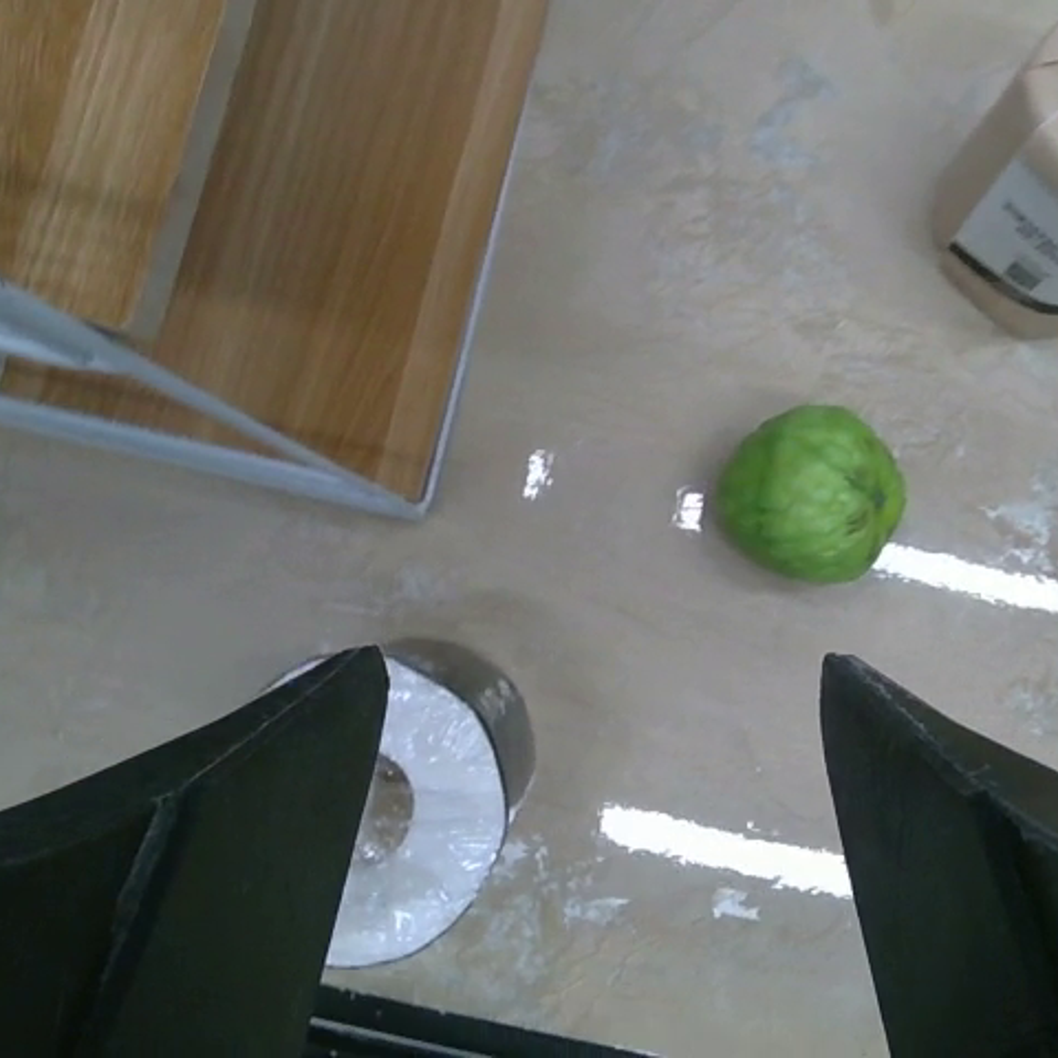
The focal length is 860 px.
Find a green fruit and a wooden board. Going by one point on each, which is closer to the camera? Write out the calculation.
Green fruit: pixel (812, 490), depth ≈ 32.3 cm
Wooden board: pixel (336, 252), depth ≈ 38.1 cm
Depths: 32.3 < 38.1
Closer to the camera: green fruit
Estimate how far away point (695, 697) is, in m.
0.385
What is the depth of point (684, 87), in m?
0.409
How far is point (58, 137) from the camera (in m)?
0.142
